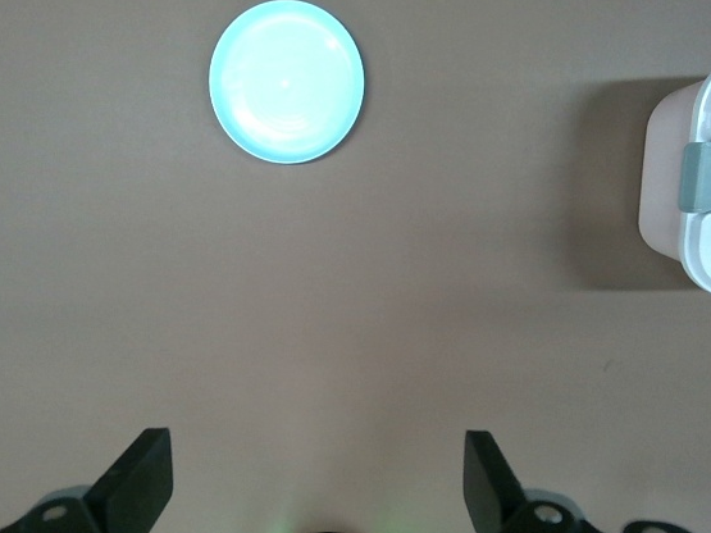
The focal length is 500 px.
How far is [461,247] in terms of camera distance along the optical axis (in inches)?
25.20

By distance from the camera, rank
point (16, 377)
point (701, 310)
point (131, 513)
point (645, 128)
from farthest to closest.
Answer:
1. point (16, 377)
2. point (701, 310)
3. point (645, 128)
4. point (131, 513)

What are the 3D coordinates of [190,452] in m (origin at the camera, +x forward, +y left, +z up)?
(0.710, 0.239, -0.270)

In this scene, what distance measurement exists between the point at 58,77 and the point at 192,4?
0.639 feet

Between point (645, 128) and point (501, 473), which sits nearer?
point (501, 473)

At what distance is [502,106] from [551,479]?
20.26 inches

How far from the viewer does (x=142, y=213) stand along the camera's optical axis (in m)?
0.644

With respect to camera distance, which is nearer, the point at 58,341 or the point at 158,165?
the point at 158,165

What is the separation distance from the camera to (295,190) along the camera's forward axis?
0.633 m

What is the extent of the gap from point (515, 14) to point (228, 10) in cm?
34.1

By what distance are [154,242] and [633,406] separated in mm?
682

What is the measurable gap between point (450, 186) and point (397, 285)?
143 mm

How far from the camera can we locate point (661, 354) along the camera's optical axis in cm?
65.9

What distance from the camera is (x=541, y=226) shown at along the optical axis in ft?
2.073

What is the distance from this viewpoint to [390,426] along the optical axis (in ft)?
2.269

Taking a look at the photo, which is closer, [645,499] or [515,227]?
[515,227]

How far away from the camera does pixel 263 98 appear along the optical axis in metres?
0.604

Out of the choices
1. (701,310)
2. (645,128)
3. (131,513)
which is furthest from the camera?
(701,310)

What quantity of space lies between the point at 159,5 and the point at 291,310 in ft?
1.343

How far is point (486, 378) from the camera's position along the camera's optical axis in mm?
673

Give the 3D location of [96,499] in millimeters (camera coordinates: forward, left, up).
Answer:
(114, 61, -55)

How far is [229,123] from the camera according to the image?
0.605 m

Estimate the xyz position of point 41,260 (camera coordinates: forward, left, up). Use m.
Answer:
(0.661, 0.425, 0.008)
